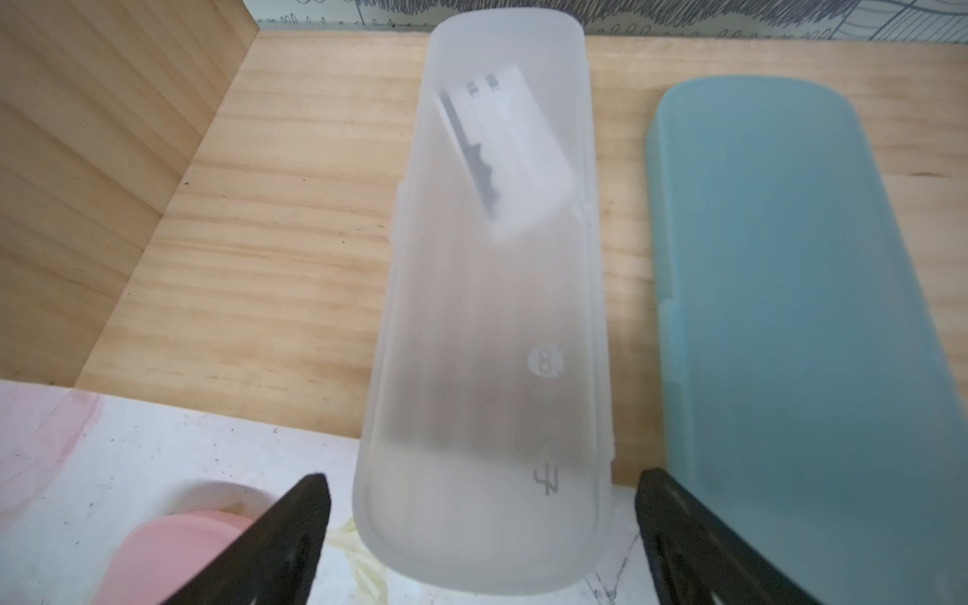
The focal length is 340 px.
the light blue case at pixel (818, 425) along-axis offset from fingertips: 0.8 centimeters
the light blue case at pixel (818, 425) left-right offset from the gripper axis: right by 9.5 centimeters
